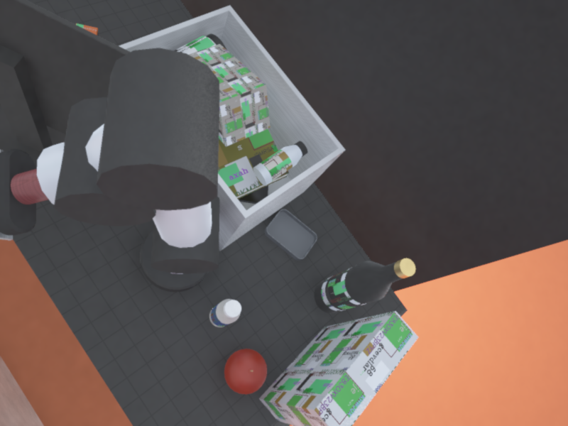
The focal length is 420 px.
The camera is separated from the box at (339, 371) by 25.0 in.
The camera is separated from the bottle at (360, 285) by 30.2 in.
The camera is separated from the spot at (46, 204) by 32.2 in.
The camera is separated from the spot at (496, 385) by 75.6 in.
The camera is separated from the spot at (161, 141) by 13.9 in.
